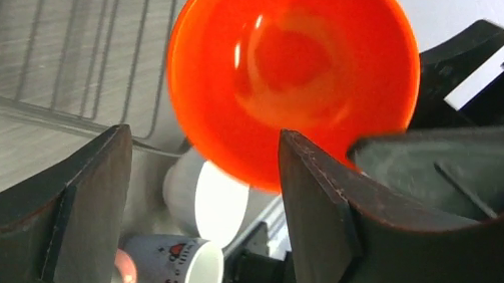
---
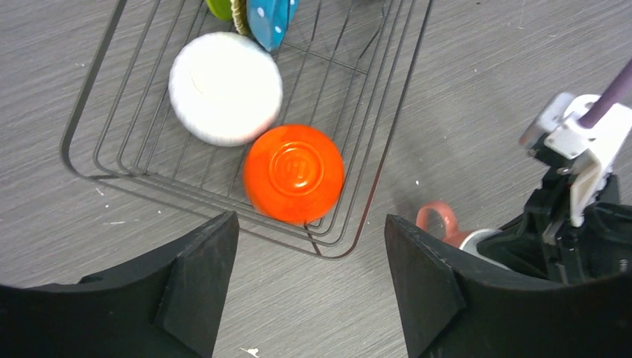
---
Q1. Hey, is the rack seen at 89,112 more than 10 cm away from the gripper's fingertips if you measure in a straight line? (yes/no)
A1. Yes.

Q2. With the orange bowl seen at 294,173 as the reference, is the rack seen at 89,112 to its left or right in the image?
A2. Left.

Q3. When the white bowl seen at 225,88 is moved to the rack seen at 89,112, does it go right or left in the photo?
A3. Left.

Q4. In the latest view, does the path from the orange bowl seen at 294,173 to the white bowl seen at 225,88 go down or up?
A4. Up.

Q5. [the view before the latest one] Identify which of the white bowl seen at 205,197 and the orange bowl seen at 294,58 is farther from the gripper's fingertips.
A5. The white bowl.

